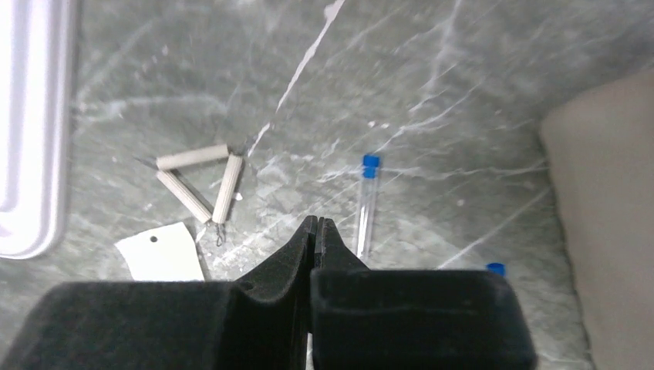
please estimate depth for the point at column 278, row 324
Somewhere near 5.1 cm.
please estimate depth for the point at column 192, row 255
Somewhere near 27.3 cm.
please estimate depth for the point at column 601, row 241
Somewhere near 20.7 cm.
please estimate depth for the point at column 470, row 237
Somewhere near 26.5 cm.
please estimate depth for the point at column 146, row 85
Somewhere near 26.6 cm.
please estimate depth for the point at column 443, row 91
Somewhere near 25.7 cm.
